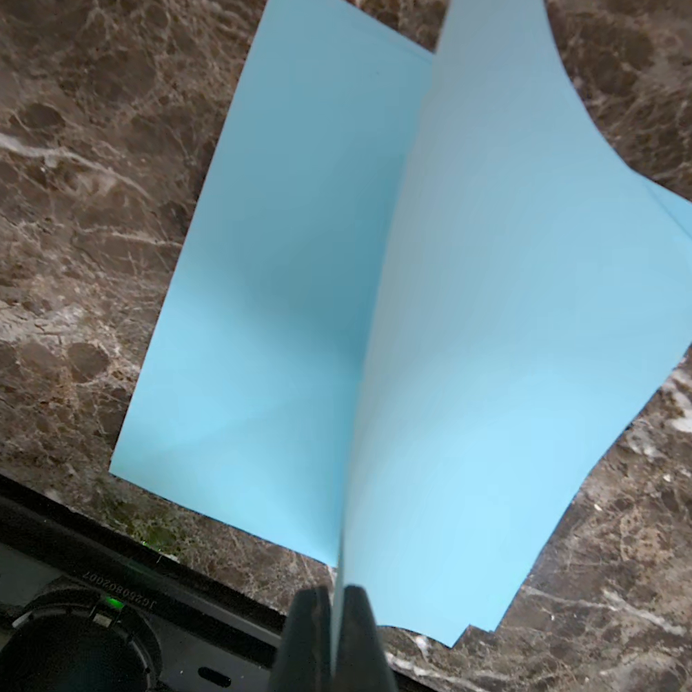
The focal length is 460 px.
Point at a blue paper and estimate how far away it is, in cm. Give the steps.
Position in the image: (606, 267)
Edge pixels: (217, 145), (653, 391)
Span in pixels = √((653 - 217)² + (391 - 145)²) = 501 px
Actual span ≈ 19.5 cm
Distance = focal length × actual span / span in pixels = 460 × 19.5 / 501 = 17.9 cm
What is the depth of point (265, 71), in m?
0.165
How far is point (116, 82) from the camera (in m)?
0.166
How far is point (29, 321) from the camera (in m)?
0.185
